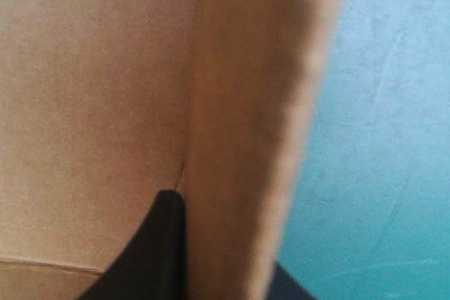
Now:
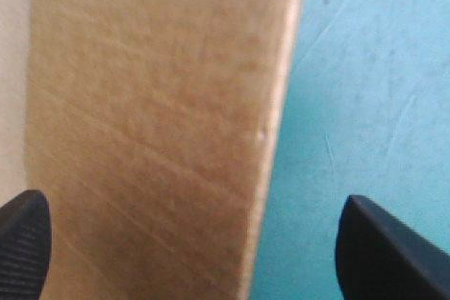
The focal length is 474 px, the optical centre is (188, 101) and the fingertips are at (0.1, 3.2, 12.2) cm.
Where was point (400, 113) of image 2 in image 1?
[387, 55]
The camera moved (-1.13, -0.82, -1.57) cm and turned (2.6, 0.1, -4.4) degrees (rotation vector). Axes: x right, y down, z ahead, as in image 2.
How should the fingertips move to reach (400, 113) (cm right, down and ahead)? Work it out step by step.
Match in image 1: (387, 55)
Lens distortion: small
With the camera's turn undone = (387, 55) rotated by (-2.6, -0.1, 4.4) degrees = (388, 92)
Shift in y = 92 - 113 = -21 px
Pixels from centre = 92 - 101 = -9 px
Depth = (focal length · move down - pixels from centre · move ahead) / shift = (474 · (-0.82) - (-9) · (-1.57)) / (-21) = (-388.68 - 14.13) / (-21) = -402.81 / (-21) = 19.2 cm
Right of the camera = (x - centre x) · depth / focal length = (400 - 188) · 19.2 / 474 = 8.6 cm
Down from the camera = (y - centre y) · depth / focal length = (113 - 101) · 19.2 / 474 = 0.5 cm
From the fingertips = (right, down, depth) - fingertips = (8.6, 0.5, 19.2) - (0.1, 3.2, 12.2) = (8.5, -2.7, 7.0) cm
Between the fingers? no
